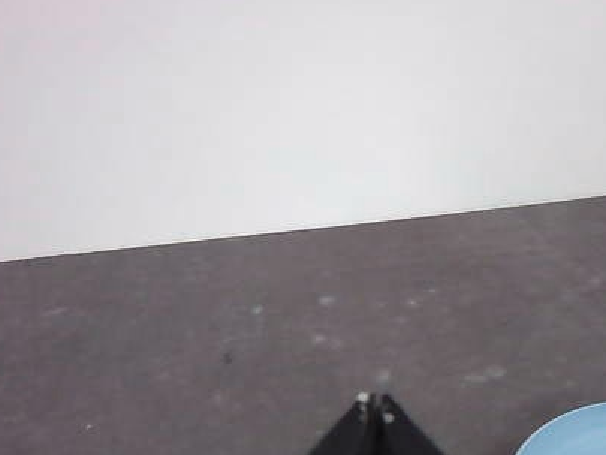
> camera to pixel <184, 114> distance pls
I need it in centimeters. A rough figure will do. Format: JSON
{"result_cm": 79}
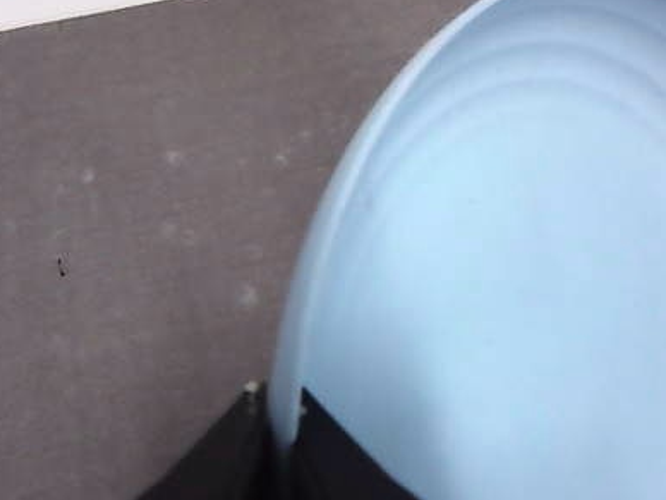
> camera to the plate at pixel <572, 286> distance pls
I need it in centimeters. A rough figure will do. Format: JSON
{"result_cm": 19}
